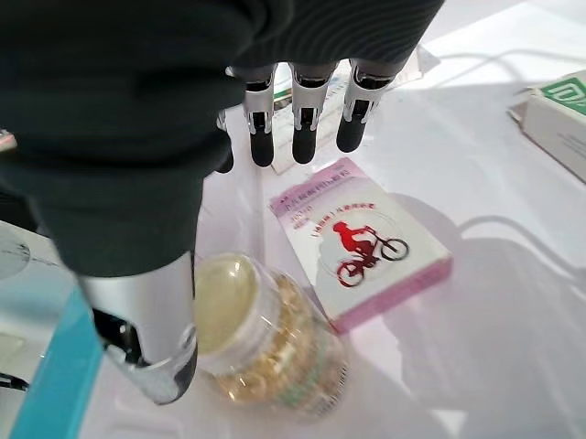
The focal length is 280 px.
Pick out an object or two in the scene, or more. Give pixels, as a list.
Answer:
- pink medicine box (365, 241)

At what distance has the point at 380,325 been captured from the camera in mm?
145
